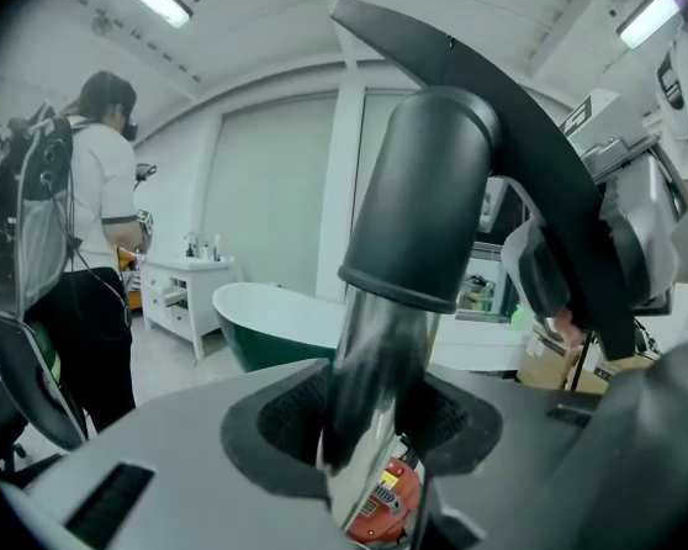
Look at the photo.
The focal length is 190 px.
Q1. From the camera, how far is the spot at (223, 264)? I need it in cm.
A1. The depth is 149.7 centimeters.

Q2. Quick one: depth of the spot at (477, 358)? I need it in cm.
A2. 123.6 centimeters or so.

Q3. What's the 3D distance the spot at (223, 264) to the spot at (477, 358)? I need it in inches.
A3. It comes to 89.9 inches.

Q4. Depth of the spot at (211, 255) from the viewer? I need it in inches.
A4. I'd estimate 62.3 inches.

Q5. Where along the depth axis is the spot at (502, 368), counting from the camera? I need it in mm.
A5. Looks like 1189 millimeters.

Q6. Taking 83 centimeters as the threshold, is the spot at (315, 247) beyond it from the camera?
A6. Yes.

